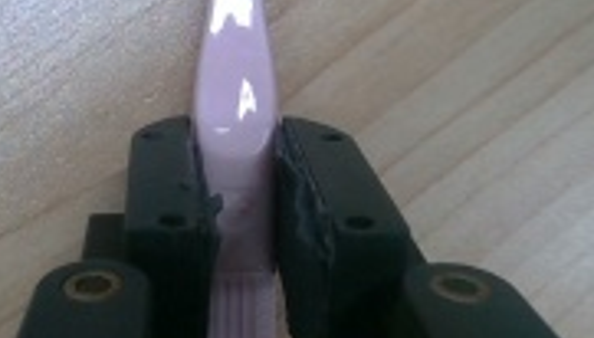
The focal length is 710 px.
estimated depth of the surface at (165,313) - 0.079 m
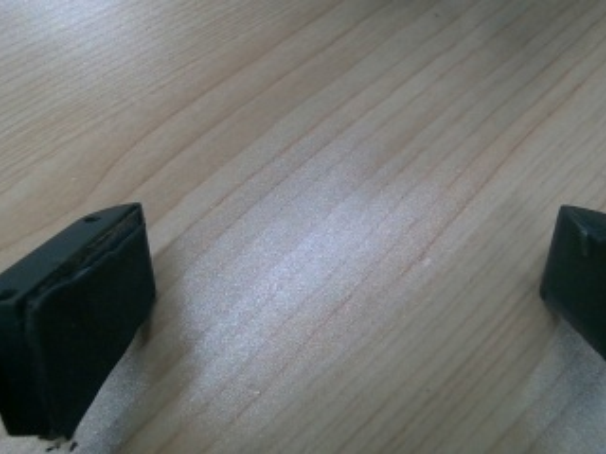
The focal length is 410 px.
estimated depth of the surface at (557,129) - 0.114 m
